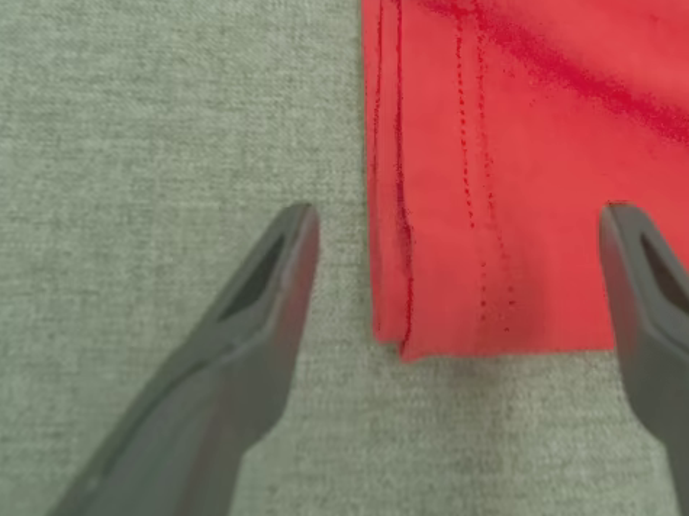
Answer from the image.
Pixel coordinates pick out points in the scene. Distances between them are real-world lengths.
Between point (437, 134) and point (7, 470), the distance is 9.0cm.
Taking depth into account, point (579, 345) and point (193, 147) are 8.2cm apart.
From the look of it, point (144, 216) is 13.4cm from the camera.
